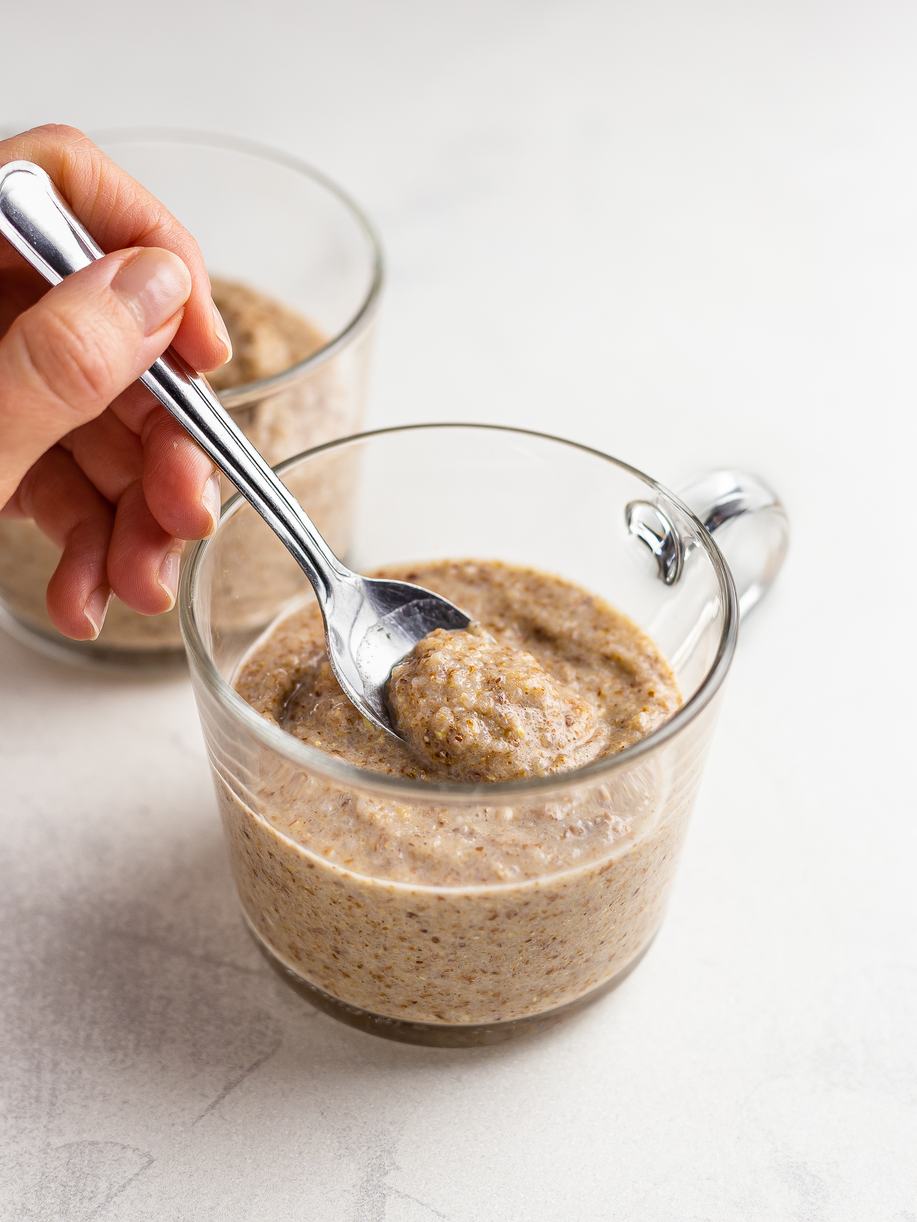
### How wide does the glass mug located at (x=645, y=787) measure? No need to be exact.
4 in

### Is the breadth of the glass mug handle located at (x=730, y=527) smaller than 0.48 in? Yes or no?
no

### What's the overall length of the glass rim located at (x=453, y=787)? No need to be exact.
3 in

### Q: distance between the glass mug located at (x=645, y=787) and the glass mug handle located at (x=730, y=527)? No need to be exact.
3 in

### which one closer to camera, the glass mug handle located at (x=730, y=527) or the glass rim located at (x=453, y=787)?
the glass rim

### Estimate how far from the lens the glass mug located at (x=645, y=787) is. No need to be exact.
12 in

